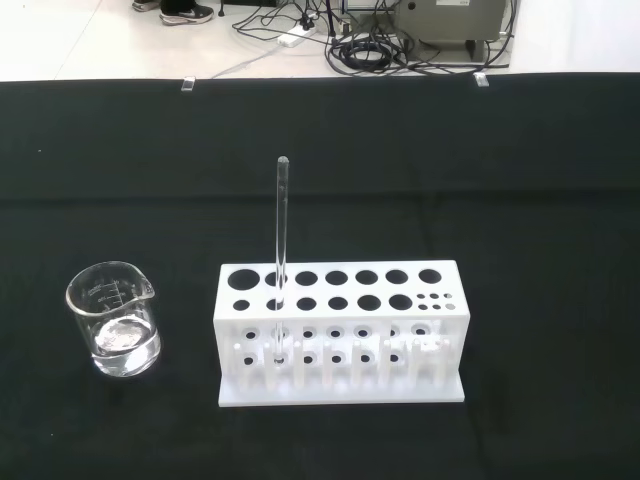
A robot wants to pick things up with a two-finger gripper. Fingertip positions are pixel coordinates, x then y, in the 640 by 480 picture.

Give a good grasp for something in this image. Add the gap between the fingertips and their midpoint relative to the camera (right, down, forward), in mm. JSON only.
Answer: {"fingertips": [[63, 323], [162, 290]], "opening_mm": 90, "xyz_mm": [-194, 62, 572]}

